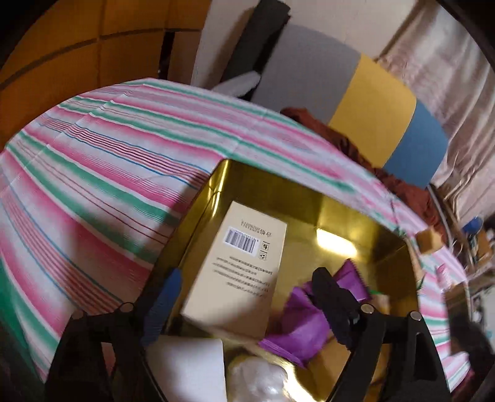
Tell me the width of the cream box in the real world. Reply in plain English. The true width of the cream box is 0.050 m.
